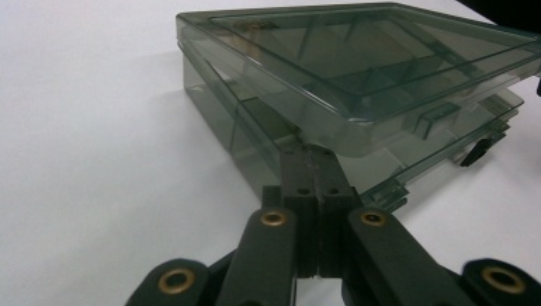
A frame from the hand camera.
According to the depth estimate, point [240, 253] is 60 millimetres from the camera.
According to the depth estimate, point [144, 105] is 179 millimetres from the camera.
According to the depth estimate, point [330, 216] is 75 millimetres from the camera.
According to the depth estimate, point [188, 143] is 168 millimetres from the camera.
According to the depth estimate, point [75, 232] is 125 millimetres from the camera.
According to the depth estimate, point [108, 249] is 124 millimetres from the camera.
